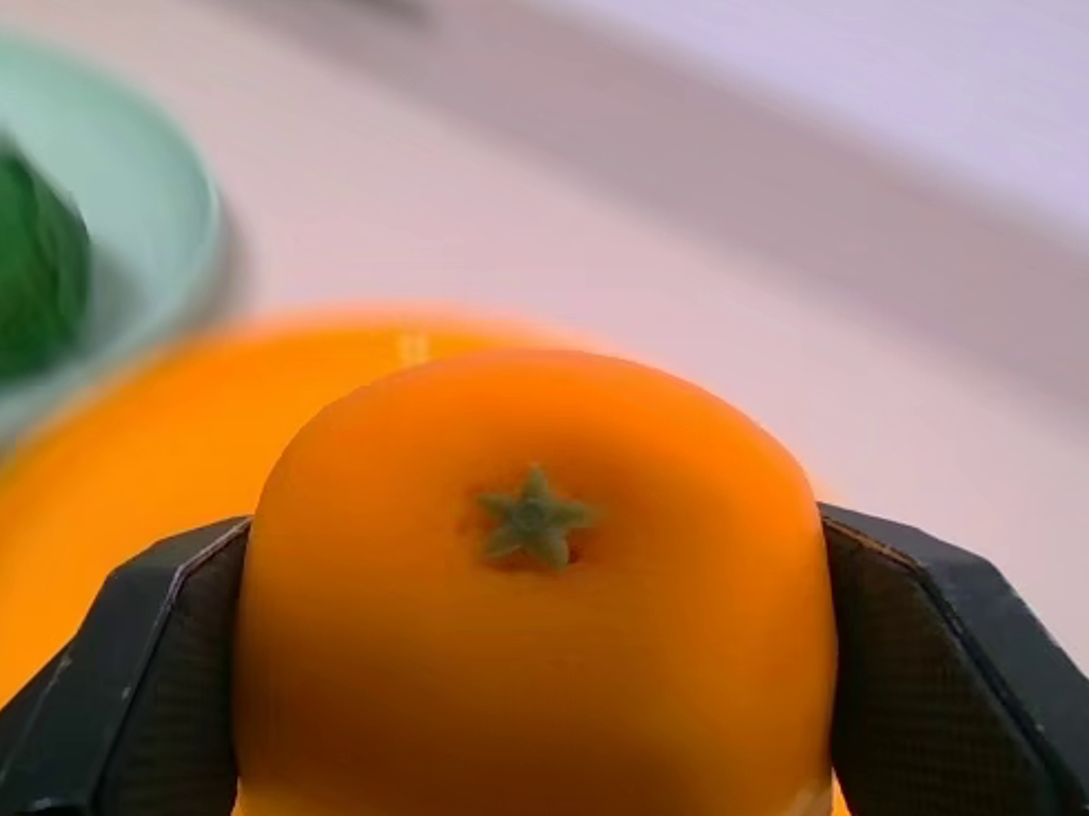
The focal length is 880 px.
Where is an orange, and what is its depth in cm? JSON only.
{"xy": [537, 648], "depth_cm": 7.4}
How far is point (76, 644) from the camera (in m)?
0.07
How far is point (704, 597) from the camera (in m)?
0.08
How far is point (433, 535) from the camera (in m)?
0.08
